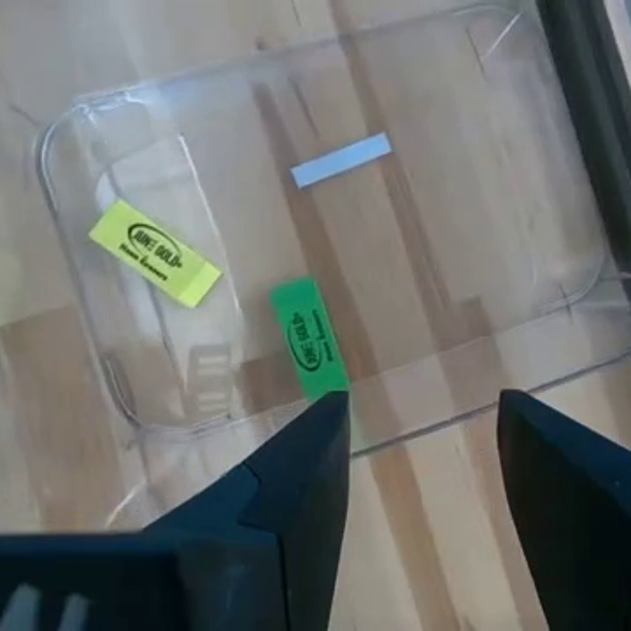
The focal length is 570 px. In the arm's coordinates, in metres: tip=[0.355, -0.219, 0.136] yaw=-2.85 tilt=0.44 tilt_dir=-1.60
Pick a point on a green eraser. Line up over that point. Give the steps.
Green eraser: at (309, 337)
Where the gripper would land: (354, 377)
Gap right in the image ≈ -0.020 m
Gap up in the image ≈ 0.016 m
Image right, in the arm's axes = (cos(yaw), sin(yaw)) = (cos(-2.85), sin(-2.85)) = (-0.958, -0.287)
Image up, in the arm's axes = (-sin(yaw), cos(yaw)) = (0.287, -0.958)
Move = gap right · image right + gap up · image up = -0.020 · (-0.958, -0.287) + 0.016 · (0.287, -0.958) = (0.024, -0.010) m
Target = tip + move = (0.355, -0.219) + (0.024, -0.010) = (0.379, -0.229) m
Length of the move = √(0.024² + (-0.010)²) = 0.026 m
Lined up already (within 0.02 m)? 0.026 ≥ 0.02, so no
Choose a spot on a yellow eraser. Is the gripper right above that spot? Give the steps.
Yellow eraser: at (156, 255)
Where the gripper would land: (354, 377)
Gap right in the image ≈ -0.082 m
Gap up in the image ≈ 0.050 m
Image right, in the arm's axes = (cos(yaw), sin(yaw)) = (cos(-2.85), sin(-2.85)) = (-0.958, -0.287)
Image up, in the arm's axes = (-sin(yaw), cos(yaw)) = (0.287, -0.958)
Move = gap right · image right + gap up · image up = -0.082 · (-0.958, -0.287) + 0.050 · (0.287, -0.958) = (0.093, -0.024) m
Target = tip + move = (0.355, -0.219) + (0.093, -0.024) = (0.448, -0.243) m
Length of the move = √(0.093² + (-0.024)²) = 0.096 m
Lined up (within 0.02 m)? 0.096 ≥ 0.02, so no
